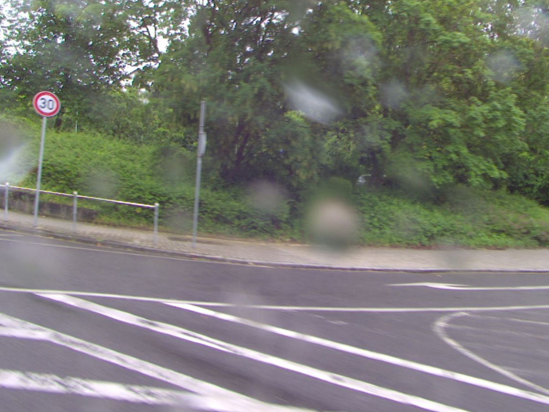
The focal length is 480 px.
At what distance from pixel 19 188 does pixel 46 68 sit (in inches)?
299

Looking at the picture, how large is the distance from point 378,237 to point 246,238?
5526 mm

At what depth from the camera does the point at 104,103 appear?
2365 centimetres

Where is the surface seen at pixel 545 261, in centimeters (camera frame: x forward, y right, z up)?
(1669, 962, -189)

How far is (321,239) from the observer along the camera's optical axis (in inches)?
666

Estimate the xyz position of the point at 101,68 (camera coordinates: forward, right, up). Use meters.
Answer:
(22.42, -8.07, 6.16)

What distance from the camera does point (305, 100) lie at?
1681 cm

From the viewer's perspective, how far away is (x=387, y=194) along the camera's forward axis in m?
20.4

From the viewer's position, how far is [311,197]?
57.3ft

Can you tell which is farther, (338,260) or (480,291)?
(338,260)

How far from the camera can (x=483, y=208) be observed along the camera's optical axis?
2260 cm

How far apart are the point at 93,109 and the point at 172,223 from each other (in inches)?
353

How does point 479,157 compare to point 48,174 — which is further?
point 479,157

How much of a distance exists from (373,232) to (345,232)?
4.02ft

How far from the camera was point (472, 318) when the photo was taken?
24.6 feet

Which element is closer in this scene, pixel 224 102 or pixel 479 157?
pixel 224 102

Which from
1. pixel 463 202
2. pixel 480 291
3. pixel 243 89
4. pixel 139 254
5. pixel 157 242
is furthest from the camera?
pixel 463 202

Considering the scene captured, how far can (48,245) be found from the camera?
10377 millimetres

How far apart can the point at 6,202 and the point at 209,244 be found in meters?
6.89

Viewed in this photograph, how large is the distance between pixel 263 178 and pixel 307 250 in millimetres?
3612

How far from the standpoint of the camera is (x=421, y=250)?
1766cm

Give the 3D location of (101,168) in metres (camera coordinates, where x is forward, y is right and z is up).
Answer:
(15.50, -5.55, 1.18)

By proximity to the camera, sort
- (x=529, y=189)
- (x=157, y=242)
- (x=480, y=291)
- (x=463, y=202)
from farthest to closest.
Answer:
(x=529, y=189)
(x=463, y=202)
(x=157, y=242)
(x=480, y=291)
